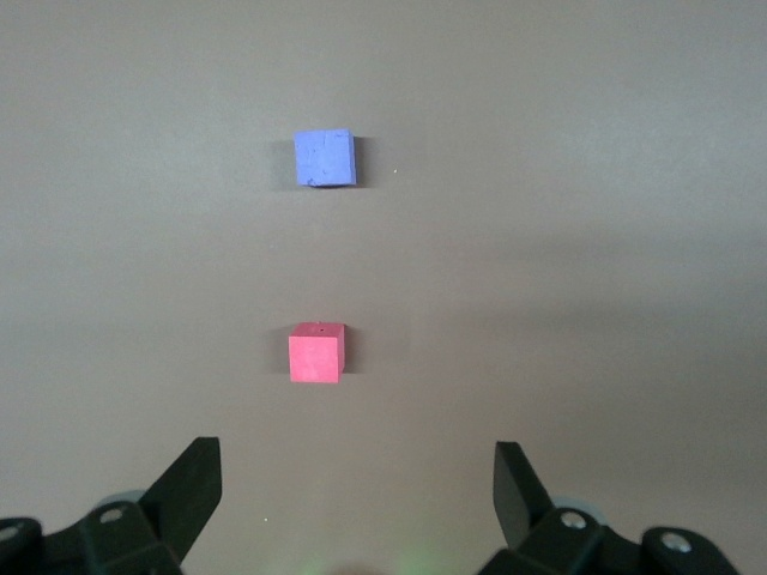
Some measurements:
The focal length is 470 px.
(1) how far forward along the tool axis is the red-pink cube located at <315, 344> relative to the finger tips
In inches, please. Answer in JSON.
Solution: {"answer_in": 15.6}
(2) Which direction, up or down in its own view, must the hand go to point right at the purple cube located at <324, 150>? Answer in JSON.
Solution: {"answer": "up"}
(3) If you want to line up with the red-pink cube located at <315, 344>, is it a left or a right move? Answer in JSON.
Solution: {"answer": "left"}
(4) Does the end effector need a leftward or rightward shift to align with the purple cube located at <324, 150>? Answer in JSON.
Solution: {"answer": "left"}
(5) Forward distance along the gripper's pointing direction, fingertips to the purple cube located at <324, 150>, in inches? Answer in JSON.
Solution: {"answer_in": 14.7}
